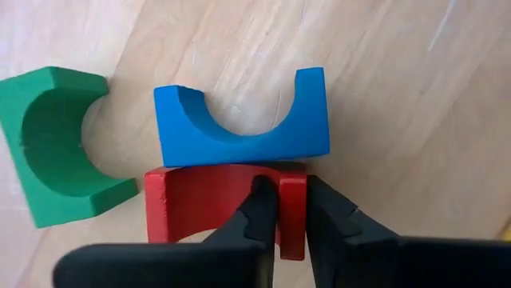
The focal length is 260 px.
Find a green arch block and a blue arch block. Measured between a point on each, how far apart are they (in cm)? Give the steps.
Green arch block: pixel (49, 96), depth ≈ 10.0 cm
Blue arch block: pixel (197, 142), depth ≈ 9.0 cm
Gap in the image plane ≈ 6.3 cm
Depth gap = 10.0 - 9.0 = 1.0 cm
Straight-line distance = √(gap in the image plane² + depth gap²) = √(6.3² + 1.0²) = 6.4 cm
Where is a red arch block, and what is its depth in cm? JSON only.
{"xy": [196, 195], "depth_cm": 10.9}
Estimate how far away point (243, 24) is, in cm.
11.2
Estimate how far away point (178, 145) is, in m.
0.091
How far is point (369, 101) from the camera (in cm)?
11.2
